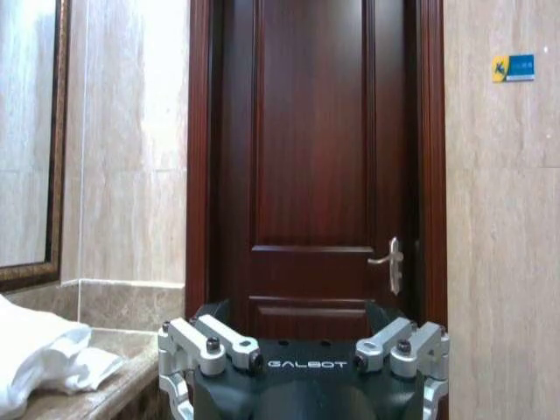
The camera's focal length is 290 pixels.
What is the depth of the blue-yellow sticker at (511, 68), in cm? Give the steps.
Actual size ≈ 11.6 cm
Edges: (493, 69), (534, 67)
Size in pixels = √((534 − 493)² + (69 − 67)²) = 41 px
Distance from the camera = focal length × actual size / size in pixels = 290 × 11.6 / 41 = 82.0 cm
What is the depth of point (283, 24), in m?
1.01
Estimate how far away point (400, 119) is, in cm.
95.4
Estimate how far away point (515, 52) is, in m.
0.85
